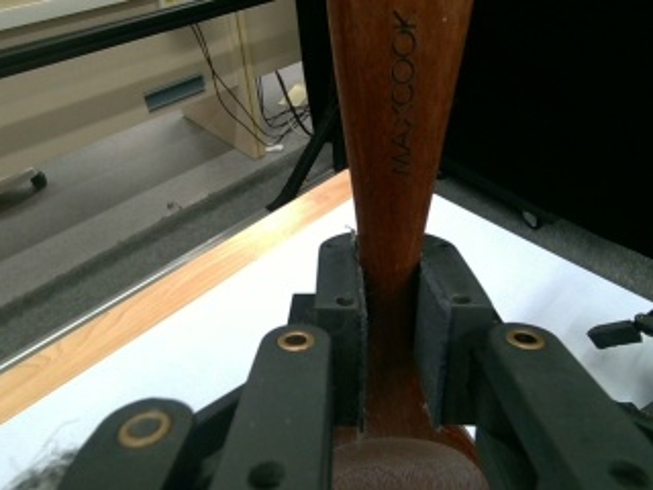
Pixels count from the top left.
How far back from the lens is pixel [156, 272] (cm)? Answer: 139.9cm
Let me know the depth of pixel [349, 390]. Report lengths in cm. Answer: 8.1cm
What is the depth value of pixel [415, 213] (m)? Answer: 0.083m
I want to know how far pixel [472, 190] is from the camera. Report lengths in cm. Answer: 176.2cm
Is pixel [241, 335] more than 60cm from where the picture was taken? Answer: no
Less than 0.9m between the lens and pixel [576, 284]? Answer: yes
